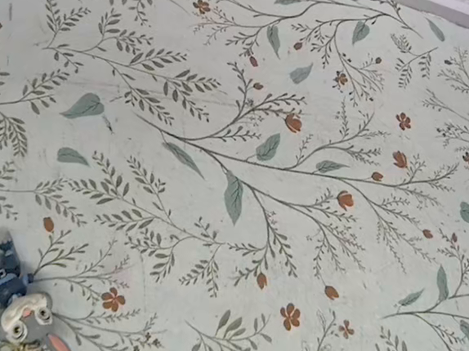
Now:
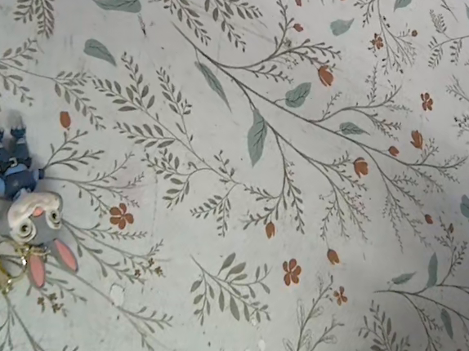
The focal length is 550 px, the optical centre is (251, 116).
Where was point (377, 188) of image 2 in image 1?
[367, 216]
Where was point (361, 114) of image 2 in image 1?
[337, 150]
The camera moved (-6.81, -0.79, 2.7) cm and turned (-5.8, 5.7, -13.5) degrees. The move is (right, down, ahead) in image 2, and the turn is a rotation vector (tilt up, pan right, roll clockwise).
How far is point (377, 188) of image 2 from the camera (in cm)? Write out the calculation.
Match in image 1: (367, 216)
Lens distortion: small, but non-square pixels can throw off triangulation
Depth by eye ≈ 45.0 cm
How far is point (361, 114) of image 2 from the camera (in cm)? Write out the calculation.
Match in image 1: (337, 150)
Lens distortion: small
Corrected for the turn = (337, 150) rotated by (5.8, -5.7, 13.5) degrees = (278, 107)
Parallax in x = 278 - 361 = -83 px
Pixels from centre = 278 - 251 = 27 px
Depth = (focal length * move right - pixels from centre * move ahead) / parallax = (550 * (-6.81) - 27 * 2.7) / (-83) = (-3745.5 - 72.9) / (-83) = -3818.4 / (-83) = 46.0 cm
